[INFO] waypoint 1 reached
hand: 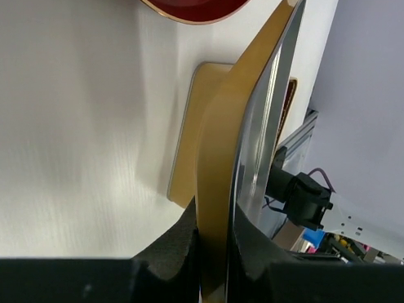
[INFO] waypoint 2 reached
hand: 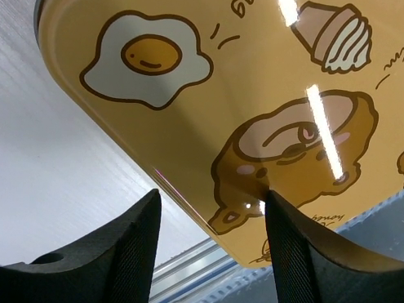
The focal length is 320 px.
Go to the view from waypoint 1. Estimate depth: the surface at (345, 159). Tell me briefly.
Its depth is about 870 mm.

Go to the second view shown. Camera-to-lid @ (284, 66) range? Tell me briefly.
The lid @ (284, 66) sits about 106 mm away.

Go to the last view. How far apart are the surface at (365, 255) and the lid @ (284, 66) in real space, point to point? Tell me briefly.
Just about 64 mm.

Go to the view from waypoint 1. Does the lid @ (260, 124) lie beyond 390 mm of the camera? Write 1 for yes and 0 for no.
0

